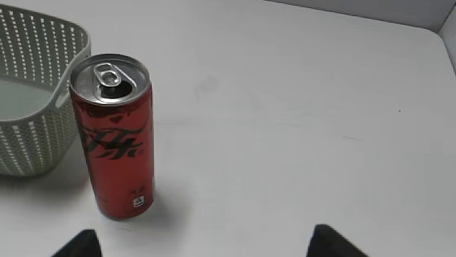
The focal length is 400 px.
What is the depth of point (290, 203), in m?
0.39
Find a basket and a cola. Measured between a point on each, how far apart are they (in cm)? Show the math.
Basket: pixel (6, 152), depth: about 33.2 cm
Cola: pixel (116, 139), depth: about 27.7 cm
Difference in the image plane: about 10.3 cm
Depth difference = 33.2 - 27.7 = 5.5 cm
Total distance = sqrt(difference in the image plane^2 + depth difference^2) = sqrt(10.3^2 + 5.5^2) = 11.7 cm
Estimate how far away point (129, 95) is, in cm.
26.0
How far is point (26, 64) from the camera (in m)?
0.43
